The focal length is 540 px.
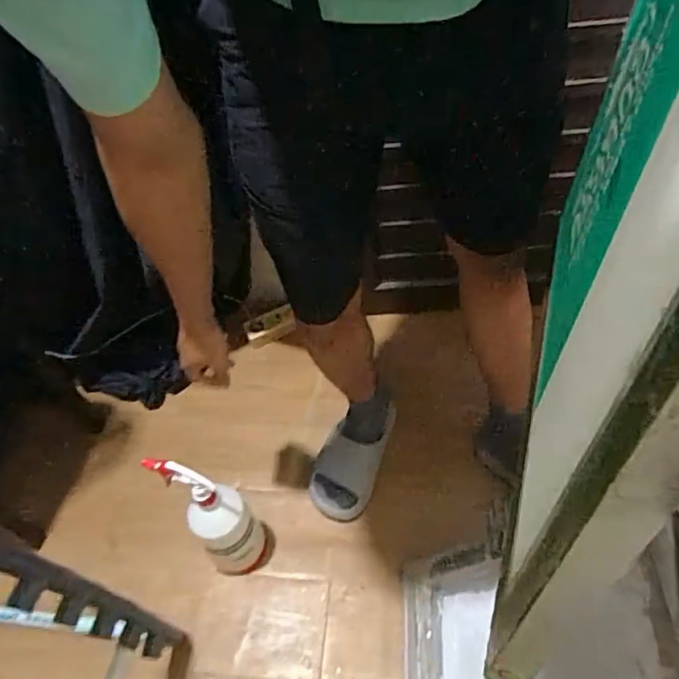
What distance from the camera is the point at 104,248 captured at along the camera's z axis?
93.6 cm

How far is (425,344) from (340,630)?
0.557 m

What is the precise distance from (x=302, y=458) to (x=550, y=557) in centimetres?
81.9

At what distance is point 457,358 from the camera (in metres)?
1.113

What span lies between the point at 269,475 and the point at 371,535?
0.748 ft

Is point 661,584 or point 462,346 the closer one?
point 661,584

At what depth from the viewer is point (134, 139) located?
0.400 m

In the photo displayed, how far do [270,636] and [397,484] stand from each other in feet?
1.120

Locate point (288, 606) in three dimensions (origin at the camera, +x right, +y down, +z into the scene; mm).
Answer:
(-87, 456, 915)

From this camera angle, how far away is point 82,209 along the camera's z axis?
0.864 metres

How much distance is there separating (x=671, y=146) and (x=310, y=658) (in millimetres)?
875

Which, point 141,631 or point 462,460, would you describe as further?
point 462,460

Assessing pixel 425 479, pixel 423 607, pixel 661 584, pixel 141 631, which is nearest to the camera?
pixel 661 584

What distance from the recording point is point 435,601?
85.0cm

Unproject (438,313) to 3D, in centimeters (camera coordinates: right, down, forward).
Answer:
(21.1, -5.6, 114.0)

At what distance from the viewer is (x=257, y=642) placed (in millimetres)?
883

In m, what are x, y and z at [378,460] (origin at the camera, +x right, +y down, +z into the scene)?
(0.076, 0.236, 1.043)

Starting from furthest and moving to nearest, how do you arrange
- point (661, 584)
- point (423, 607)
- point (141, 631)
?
point (423, 607) → point (141, 631) → point (661, 584)

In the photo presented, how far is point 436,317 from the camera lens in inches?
44.86

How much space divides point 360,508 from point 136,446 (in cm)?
48.3

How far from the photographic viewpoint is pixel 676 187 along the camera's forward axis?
244 mm

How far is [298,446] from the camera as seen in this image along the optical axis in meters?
1.076

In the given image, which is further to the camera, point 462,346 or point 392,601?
point 462,346
